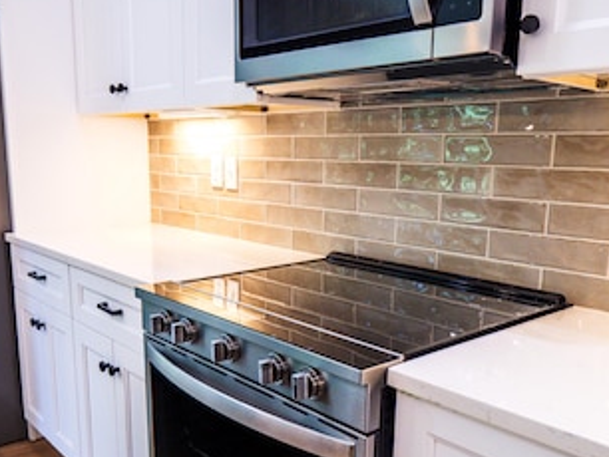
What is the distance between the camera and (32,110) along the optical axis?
2.46 m

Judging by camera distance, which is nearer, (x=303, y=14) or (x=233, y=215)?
(x=303, y=14)

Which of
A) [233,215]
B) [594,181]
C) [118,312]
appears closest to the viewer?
[594,181]

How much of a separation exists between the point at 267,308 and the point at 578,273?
71cm

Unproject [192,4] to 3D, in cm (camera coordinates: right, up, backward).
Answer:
(-33, 65, -183)

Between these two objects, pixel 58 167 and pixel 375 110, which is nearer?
pixel 375 110

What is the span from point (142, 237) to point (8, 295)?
0.65 meters

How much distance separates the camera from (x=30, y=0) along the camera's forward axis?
7.94ft

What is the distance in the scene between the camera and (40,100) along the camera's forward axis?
2.48 meters

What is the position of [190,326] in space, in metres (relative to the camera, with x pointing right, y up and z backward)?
(-0.26, -0.22, -1.34)

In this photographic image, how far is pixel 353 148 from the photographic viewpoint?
1.83m

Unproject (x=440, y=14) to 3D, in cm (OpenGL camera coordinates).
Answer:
(24, 38, -110)

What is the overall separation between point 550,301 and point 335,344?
0.58 meters

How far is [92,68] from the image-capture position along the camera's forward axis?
242 centimetres

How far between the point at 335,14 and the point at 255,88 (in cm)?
35

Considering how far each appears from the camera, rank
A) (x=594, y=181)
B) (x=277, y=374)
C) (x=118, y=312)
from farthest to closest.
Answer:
(x=118, y=312)
(x=594, y=181)
(x=277, y=374)

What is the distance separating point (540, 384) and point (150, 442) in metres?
1.10

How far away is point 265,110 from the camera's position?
2085 mm

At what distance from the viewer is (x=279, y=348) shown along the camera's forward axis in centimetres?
111

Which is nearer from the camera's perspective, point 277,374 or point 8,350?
point 277,374

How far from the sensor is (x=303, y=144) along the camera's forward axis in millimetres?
1982

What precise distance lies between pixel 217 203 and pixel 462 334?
143 centimetres

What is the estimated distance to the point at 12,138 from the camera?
7.94 feet
